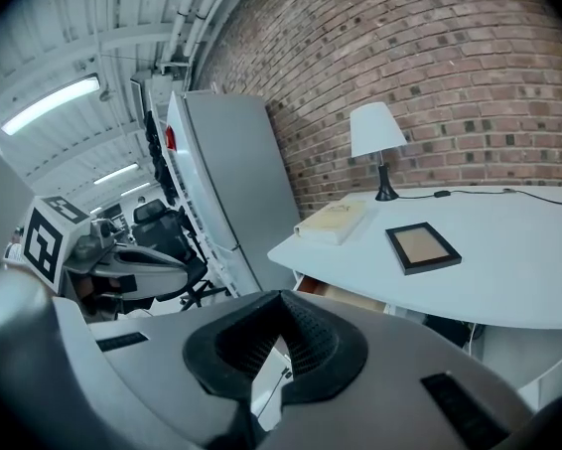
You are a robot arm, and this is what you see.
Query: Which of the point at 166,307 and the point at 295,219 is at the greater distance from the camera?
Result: The point at 166,307.
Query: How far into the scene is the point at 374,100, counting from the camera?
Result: 46.2 cm.
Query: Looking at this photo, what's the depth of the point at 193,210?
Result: 106.8 cm.
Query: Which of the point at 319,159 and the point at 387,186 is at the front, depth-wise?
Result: The point at 387,186.
